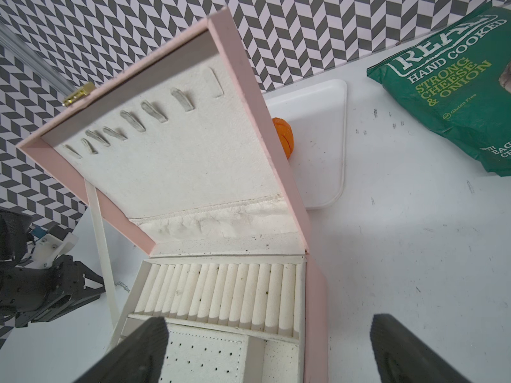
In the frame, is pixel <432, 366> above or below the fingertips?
below
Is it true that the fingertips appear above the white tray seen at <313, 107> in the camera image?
no
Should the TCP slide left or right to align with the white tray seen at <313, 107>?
right
